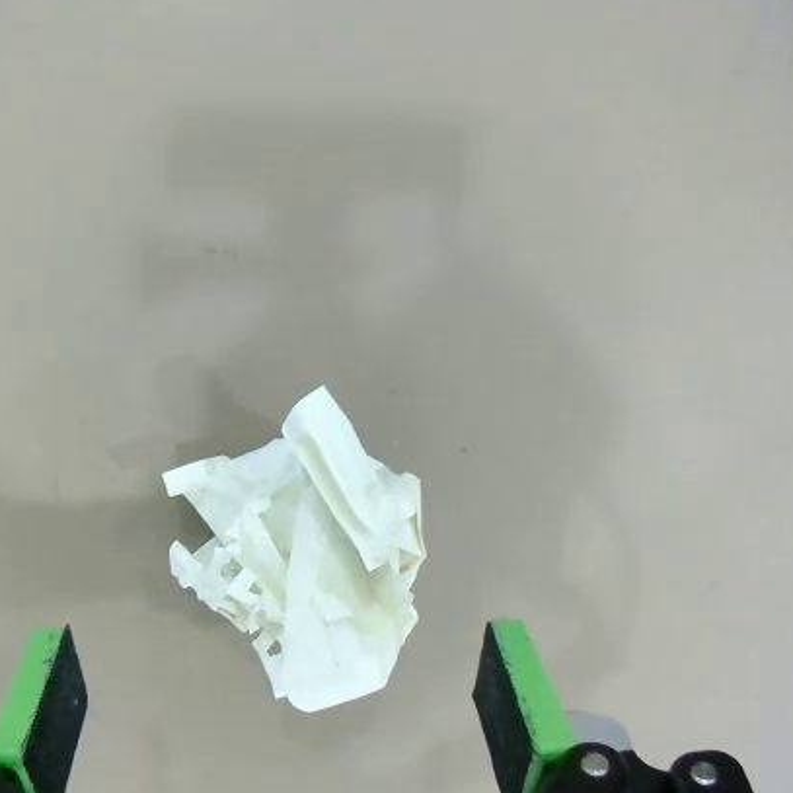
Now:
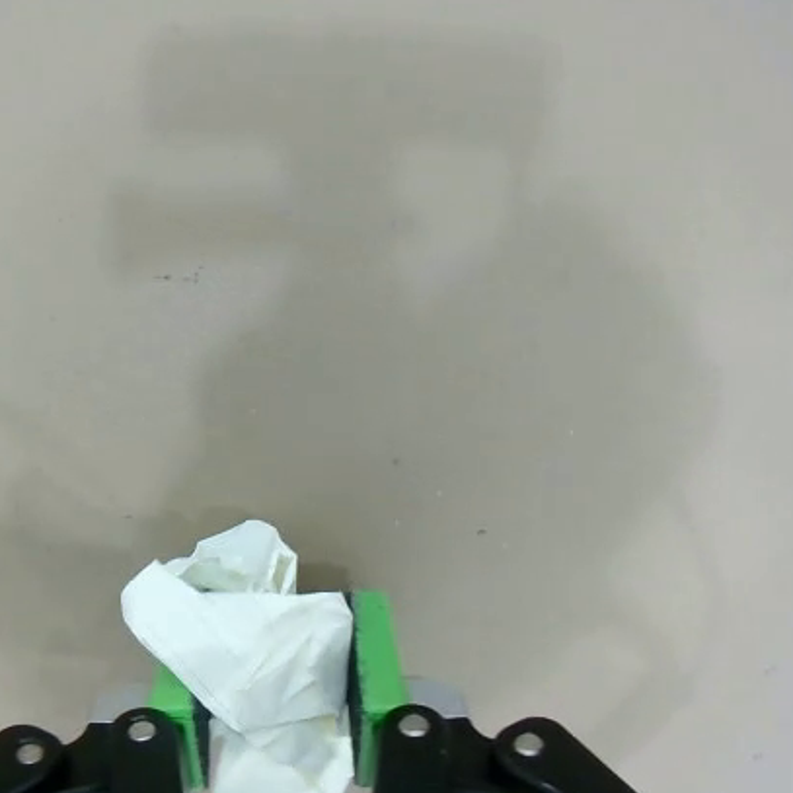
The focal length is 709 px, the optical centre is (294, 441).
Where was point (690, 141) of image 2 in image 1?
[609, 133]
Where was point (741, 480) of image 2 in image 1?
[678, 403]
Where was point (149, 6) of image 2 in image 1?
[194, 44]
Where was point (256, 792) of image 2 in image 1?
[295, 651]
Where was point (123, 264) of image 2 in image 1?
[177, 239]
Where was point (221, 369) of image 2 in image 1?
[254, 319]
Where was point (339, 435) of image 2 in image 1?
[348, 369]
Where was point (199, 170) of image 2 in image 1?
[236, 167]
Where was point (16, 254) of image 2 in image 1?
[90, 233]
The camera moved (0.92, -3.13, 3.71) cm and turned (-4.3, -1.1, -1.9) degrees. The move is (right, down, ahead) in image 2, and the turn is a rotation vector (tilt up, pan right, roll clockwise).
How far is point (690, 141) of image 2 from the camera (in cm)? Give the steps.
In image 1: (609, 133)
Lens distortion: too large to triangulate
Estimated depth ≈ 12.6 cm
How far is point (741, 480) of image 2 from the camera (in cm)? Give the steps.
In image 1: (678, 403)
Lens distortion: too large to triangulate
Estimated depth ≈ 15.0 cm
